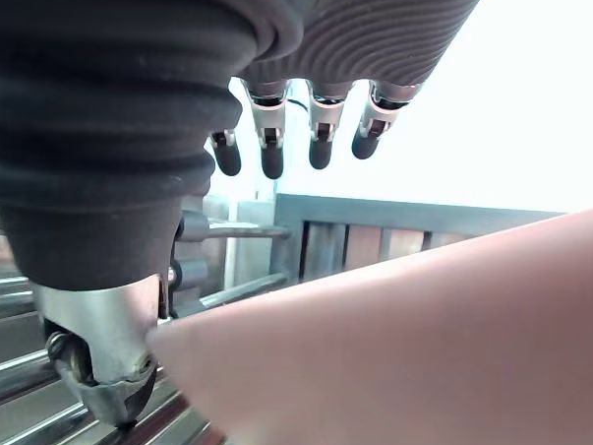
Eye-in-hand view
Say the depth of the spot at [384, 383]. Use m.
0.064 m
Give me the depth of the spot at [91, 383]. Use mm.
73 mm
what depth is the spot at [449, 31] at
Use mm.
70 mm
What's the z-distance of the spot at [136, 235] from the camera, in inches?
2.6 in
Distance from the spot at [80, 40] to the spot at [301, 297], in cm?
5.6 cm
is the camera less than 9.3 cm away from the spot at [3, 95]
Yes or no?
yes
